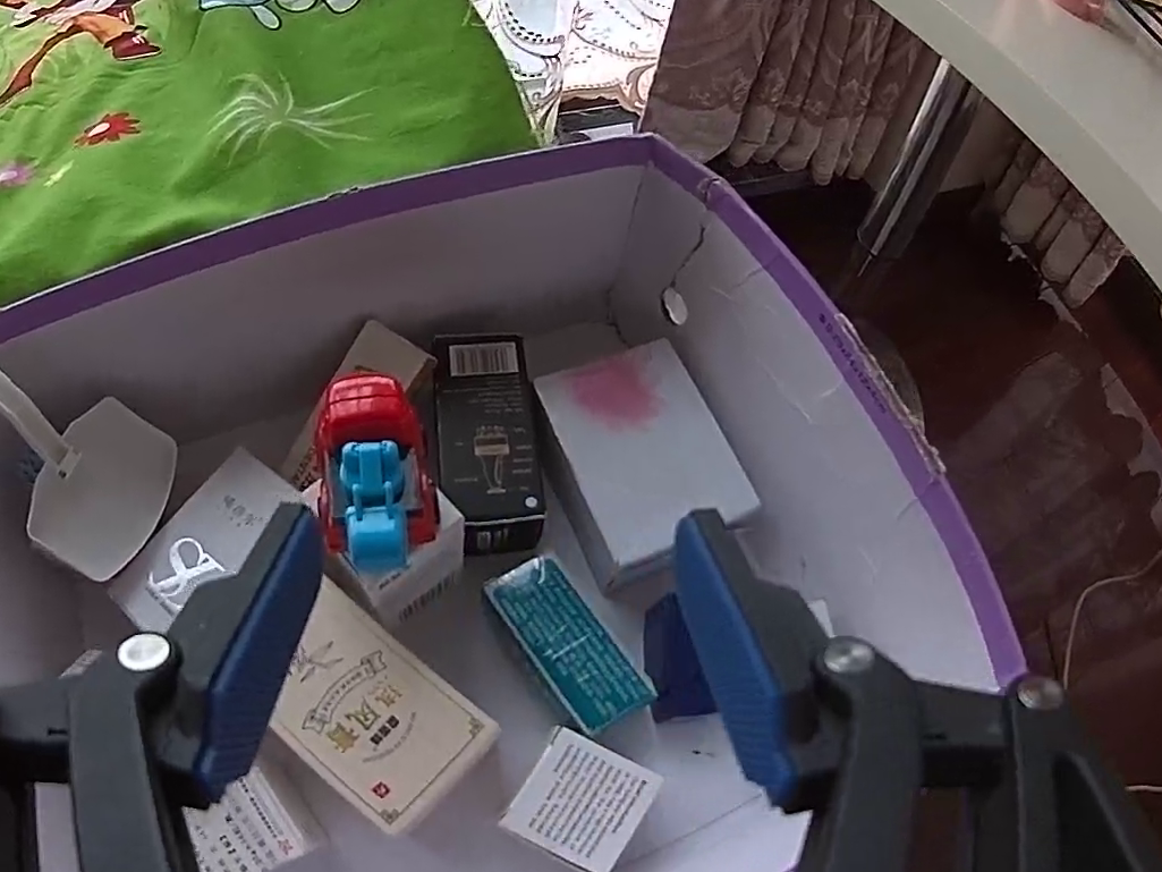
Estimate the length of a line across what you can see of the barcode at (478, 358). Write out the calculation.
Physical span ≈ 2.8 cm
Opposite edges: (449, 360), (517, 357)
Span in the image = √((517 - 449)² + (360 - 357)²) = 68 px
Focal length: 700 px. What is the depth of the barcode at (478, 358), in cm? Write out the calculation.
Depth = focal length · physical span / span in the image = 700 · 2.8 / 68 = 28.8 cm
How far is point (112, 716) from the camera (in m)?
0.061
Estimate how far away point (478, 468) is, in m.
0.259
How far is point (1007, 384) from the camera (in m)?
1.039
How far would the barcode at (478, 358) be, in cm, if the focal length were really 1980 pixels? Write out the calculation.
Depth = focal length · physical span / span in the image = 1980 · 2.8 / 68 = 81.5 cm
